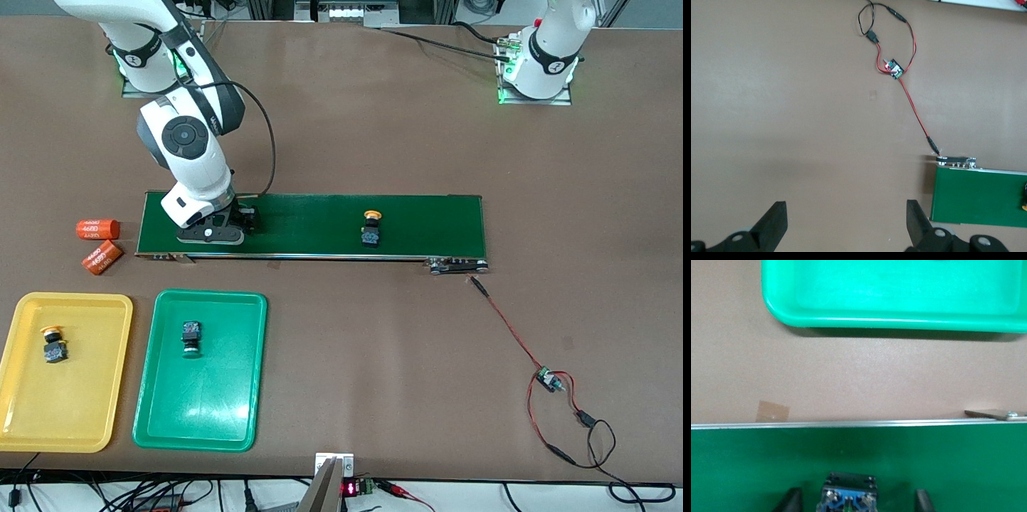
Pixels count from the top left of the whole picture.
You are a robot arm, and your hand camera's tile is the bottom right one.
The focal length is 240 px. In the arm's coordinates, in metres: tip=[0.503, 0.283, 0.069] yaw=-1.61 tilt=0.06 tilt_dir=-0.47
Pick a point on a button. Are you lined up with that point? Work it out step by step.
Button: at (847, 507)
Spot straight below the gripper: (860, 498)
Gap right in the picture ≈ -0.006 m
Gap up in the picture ≈ 0.009 m (as if seen from straight overhead; perspective puts the point's pixel below the landing spot)
Picture right, in the arm's axes = (cos(yaw), sin(yaw)) = (cos(-1.61), sin(-1.61)) = (-0.039, -0.999)
Picture up, in the arm's axes = (-sin(yaw), cos(yaw)) = (0.999, -0.039)
Move = gap right · picture right + gap up · picture up = -0.006 · (-0.039, -0.999) + 0.009 · (0.999, -0.039) = (0.009, 0.006) m
Target = tip + move = (0.503, 0.283) + (0.009, 0.006) = (0.512, 0.289) m
Length of the move = √(0.009² + 0.006²) = 0.011 m
Lined up (within 0.02 m)? 0.011 < 0.02, so yes
